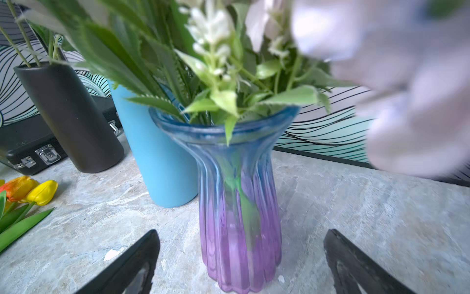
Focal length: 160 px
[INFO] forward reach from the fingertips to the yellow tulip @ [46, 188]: 18.5 centimetres
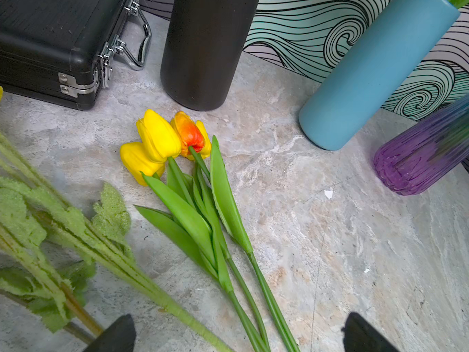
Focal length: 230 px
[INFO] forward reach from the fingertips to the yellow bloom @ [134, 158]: 15.4 centimetres
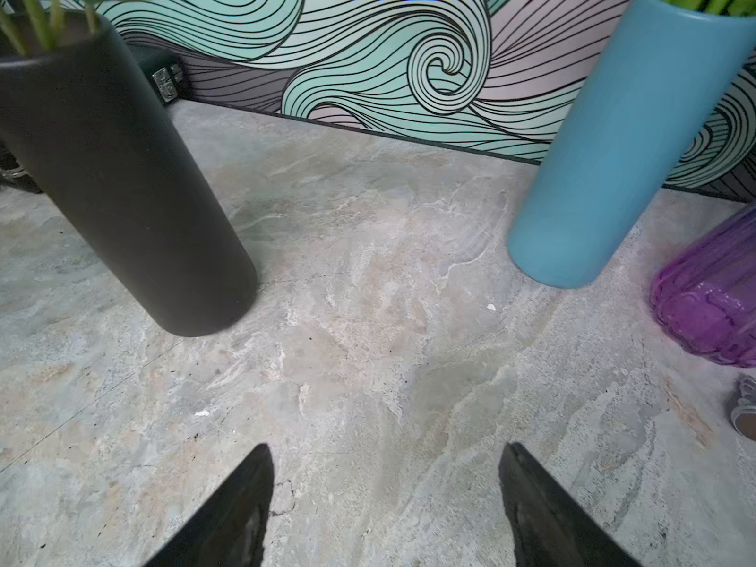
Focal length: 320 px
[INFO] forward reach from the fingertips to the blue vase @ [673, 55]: 16.7 centimetres
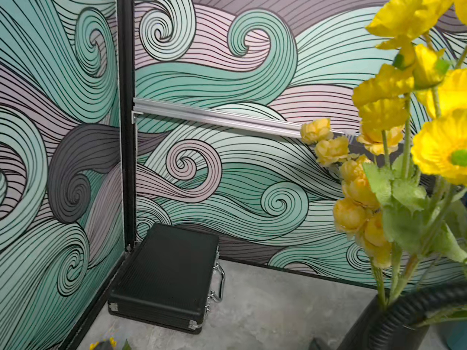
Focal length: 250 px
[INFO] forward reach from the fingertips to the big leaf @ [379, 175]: 20.1 centimetres
